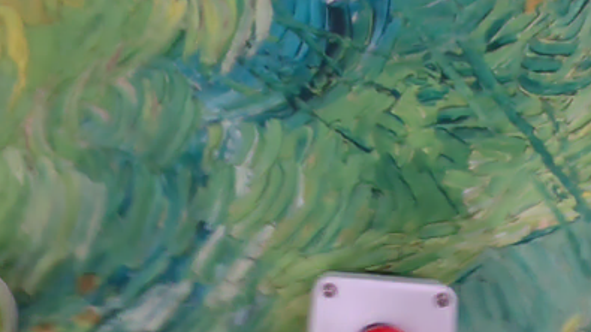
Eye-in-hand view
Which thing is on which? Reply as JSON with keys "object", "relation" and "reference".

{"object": "white box", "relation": "on", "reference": "painted-pattern surface"}

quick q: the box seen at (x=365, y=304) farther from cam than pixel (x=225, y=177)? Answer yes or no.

No

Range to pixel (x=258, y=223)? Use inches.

16.4 inches

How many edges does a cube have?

Twelve edges

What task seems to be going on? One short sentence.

The robot may be about to press a button, though no action is clearly under way.

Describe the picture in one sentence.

A white box with screws in its corners and a red part on top, partly cut off by the frame, sits on a surface with a green, blue and yellow brushstroke pattern.

